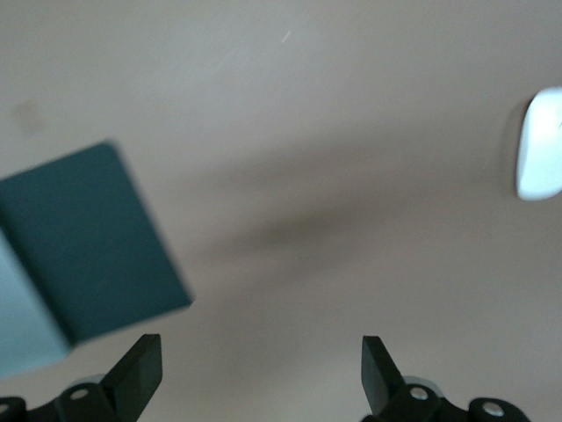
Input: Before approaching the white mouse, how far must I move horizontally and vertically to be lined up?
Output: Right by 297 mm / up by 102 mm.
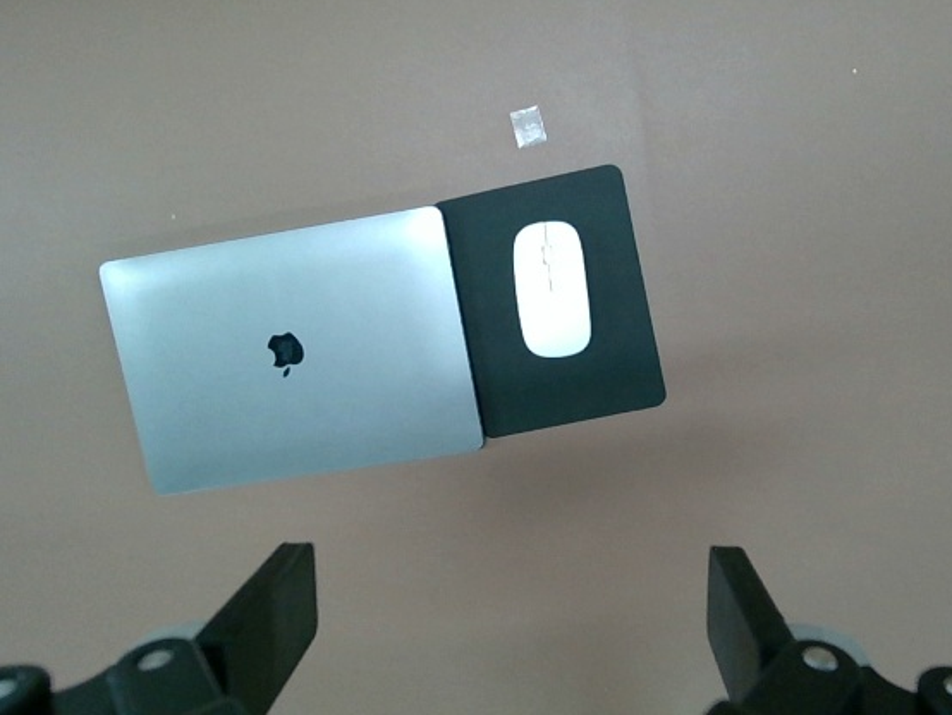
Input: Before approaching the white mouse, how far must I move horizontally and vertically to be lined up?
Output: Right by 3 mm / up by 73 mm.
